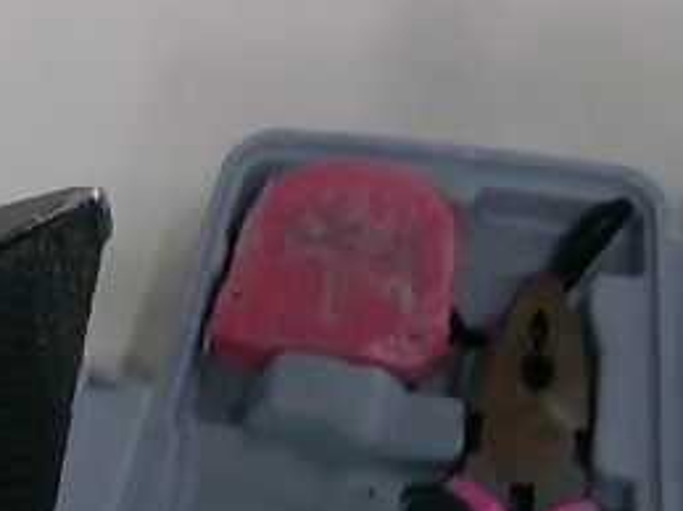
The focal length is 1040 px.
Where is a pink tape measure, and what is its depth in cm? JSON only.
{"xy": [333, 262], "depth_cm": 26.2}
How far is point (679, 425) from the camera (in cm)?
23.7
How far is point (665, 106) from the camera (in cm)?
30.8
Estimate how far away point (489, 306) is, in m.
0.267
